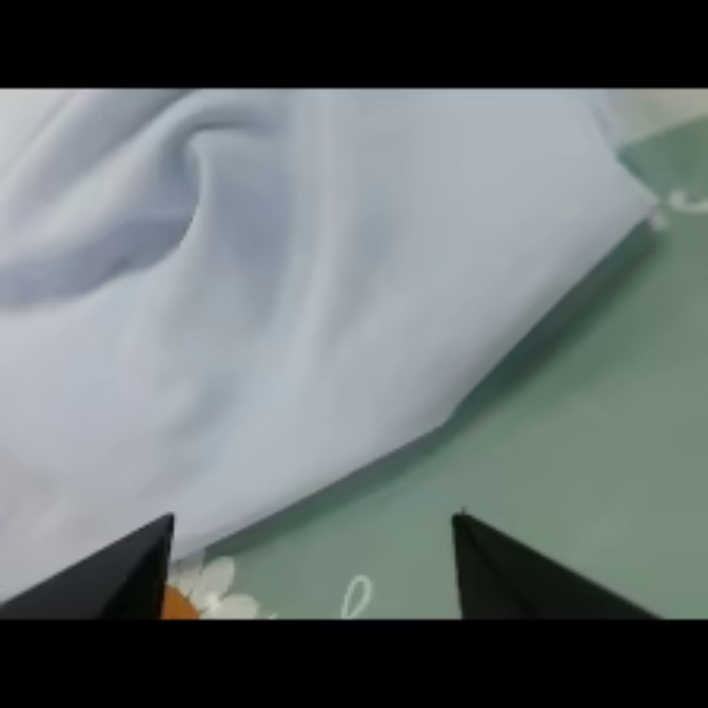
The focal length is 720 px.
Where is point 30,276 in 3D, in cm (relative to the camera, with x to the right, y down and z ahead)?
(-13.5, -5.7, 35.2)

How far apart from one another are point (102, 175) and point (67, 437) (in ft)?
0.450

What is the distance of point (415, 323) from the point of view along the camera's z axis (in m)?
0.234

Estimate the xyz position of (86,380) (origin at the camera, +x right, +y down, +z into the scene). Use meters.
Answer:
(-0.106, -0.006, 0.350)

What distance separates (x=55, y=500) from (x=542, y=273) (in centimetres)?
29.3

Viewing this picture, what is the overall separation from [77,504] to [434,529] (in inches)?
8.37

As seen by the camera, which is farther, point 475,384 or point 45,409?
point 45,409

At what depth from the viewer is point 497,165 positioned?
20.5 cm

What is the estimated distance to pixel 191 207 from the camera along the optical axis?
11.09 inches

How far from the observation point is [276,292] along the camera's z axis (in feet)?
0.872

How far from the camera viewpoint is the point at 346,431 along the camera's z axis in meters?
0.262

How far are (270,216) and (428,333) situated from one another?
73 mm

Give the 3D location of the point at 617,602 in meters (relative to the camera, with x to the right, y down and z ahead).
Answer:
(0.060, 0.040, 0.140)

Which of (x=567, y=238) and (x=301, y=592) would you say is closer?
(x=567, y=238)

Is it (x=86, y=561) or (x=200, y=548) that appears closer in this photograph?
(x=86, y=561)

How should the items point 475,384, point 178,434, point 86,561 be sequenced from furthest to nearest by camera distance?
point 178,434 > point 475,384 > point 86,561

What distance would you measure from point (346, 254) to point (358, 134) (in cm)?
3.8

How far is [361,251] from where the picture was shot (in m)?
0.239

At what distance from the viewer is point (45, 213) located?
333mm

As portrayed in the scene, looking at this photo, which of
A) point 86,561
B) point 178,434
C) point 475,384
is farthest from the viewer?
point 178,434

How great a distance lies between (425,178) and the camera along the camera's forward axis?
22.0 cm

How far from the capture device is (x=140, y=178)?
0.950 feet

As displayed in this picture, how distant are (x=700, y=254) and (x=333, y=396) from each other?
12.5 cm
